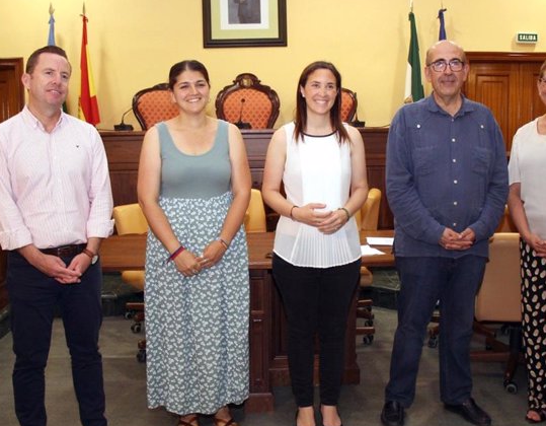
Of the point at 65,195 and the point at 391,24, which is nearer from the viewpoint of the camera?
the point at 65,195

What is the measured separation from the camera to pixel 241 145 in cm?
272

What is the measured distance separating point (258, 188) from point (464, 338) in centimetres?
389

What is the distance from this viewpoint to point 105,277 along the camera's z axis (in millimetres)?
5780

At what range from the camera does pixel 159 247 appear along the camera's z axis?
106 inches

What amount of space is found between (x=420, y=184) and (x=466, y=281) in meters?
0.44

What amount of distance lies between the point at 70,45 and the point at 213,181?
5638 millimetres

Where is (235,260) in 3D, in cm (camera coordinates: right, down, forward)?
(-15, 18, 274)

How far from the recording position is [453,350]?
9.59ft

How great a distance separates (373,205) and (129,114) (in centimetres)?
404

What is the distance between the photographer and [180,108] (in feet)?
8.76

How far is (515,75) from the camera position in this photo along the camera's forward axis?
308 inches

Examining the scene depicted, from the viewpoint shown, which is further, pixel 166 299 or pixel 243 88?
pixel 243 88

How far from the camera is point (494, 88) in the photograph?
785 centimetres

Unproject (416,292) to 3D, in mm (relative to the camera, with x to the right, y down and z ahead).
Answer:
(584, 323, 2831)

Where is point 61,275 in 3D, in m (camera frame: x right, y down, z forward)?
(-0.72, 0.21, 2.43)

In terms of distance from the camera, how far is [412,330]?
2.89 metres

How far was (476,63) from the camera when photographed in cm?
778

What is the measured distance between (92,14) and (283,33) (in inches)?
80.4

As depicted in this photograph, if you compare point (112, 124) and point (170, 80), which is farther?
point (112, 124)

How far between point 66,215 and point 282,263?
0.81 m
